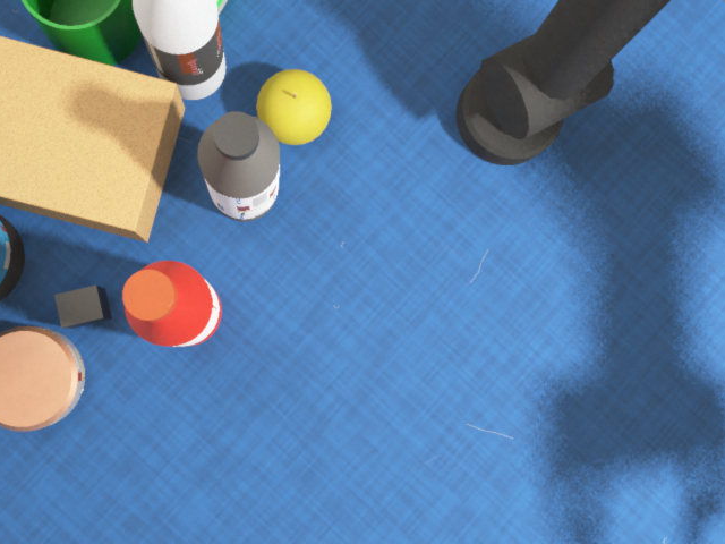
Q: What distance separates the block at [83, 307] from the camera in mm? Digits only.
A: 659
Q: Say the depth of the can at [27, 377]. (in mm) Digits only.
A: 652
Q: Tell me how far into the scene the bottle at [171, 305] sits, measured from the camera. (in mm) Digits only.
A: 479
Q: Out of the point at [673, 198] and the point at [1, 360], which is closer in?
A: point at [1, 360]
Q: Estimate the distance from the camera to the box at [56, 135]. (in mm) Digits only.
A: 636
Q: Estimate the camera's range to the point at [60, 333]. (in mm) Digits only.
A: 686
